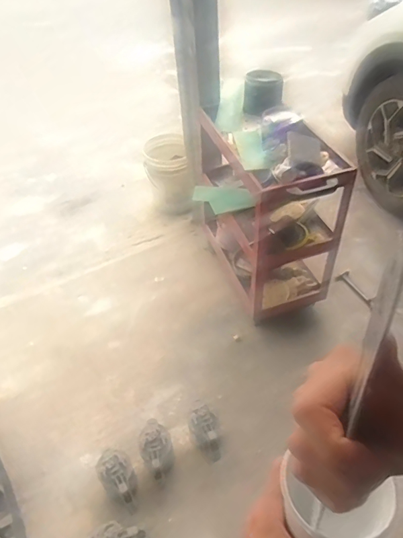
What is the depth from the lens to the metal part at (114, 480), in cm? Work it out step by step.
Edge pixels: (104, 450), (134, 510)
Actual size across the view ≈ 21.5 cm
Size in the image = sqrt((134 - 104)^2 + (510 - 450)^2) = 67 px
Focal length ≈ 430 px
Distance = focal length * actual size / size in the image = 430 * 21.5 / 67 = 138.0 cm
